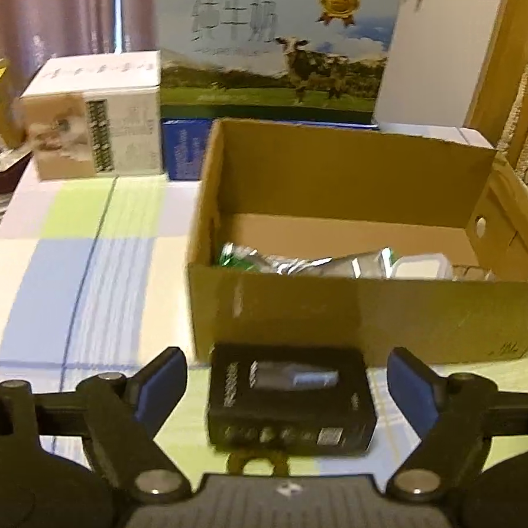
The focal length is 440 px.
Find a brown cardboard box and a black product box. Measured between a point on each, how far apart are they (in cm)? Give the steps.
Brown cardboard box: at (299, 192), depth ≈ 51.7 cm
Black product box: at (295, 400), depth ≈ 31.6 cm
Difference across the image ≈ 18.0 cm
Depth difference = 51.7 - 31.6 = 20.1 cm
Distance = √(difference across the image² + depth difference²) = √(18.0² + 20.1²) = 27.0 cm
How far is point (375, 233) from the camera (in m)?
0.539
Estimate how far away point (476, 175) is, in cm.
50.2
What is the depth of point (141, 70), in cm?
51.7
